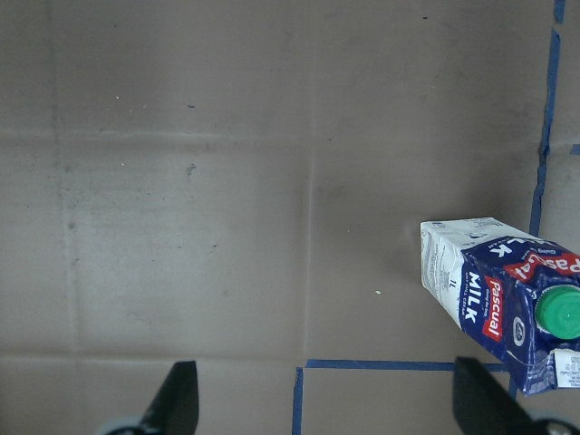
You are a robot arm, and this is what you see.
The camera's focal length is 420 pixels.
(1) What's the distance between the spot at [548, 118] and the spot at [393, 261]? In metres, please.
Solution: ~0.206 m.
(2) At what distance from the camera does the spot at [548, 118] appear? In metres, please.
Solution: ~0.411 m.
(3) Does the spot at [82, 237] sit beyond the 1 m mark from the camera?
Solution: No.
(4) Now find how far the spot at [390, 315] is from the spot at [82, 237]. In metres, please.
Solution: ~0.331 m.
